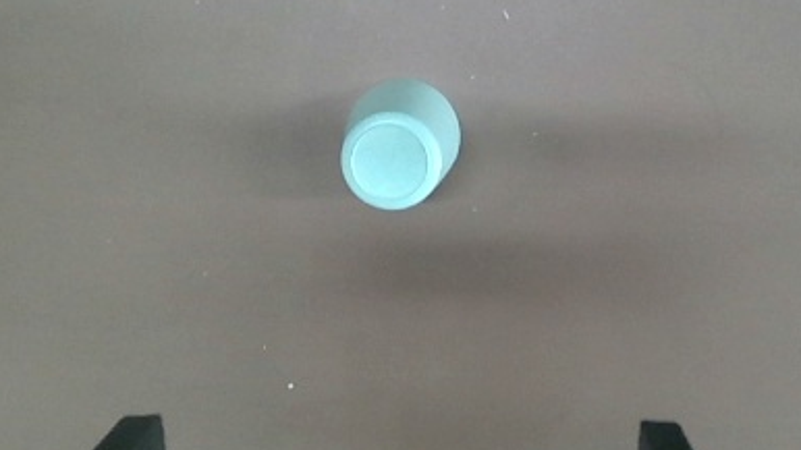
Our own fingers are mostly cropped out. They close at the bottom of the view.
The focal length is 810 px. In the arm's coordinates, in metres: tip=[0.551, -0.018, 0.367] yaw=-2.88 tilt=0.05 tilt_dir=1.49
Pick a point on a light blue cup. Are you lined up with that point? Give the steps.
Light blue cup: at (401, 144)
Spot straight below the gripper: (450, 160)
Offset right in the picture ≈ -0.025 m
Offset up in the picture ≈ 0.015 m
Picture right, in the arm's axes = (cos(yaw), sin(yaw)) = (cos(-2.88), sin(-2.88)) = (-0.966, -0.259)
Picture up, in the arm's axes = (-sin(yaw), cos(yaw)) = (0.259, -0.966)
Move = offset right · picture right + offset up · picture up = -0.025 · (-0.966, -0.259) + 0.015 · (0.259, -0.966) = (0.028, -0.008) m
Target = tip + move = (0.551, -0.018) + (0.028, -0.008) = (0.579, -0.026) m
Length of the move = √(0.028² + (-0.008)²) = 0.029 m
Lined up (within 0.02 m)? 0.029 ≥ 0.02, so no
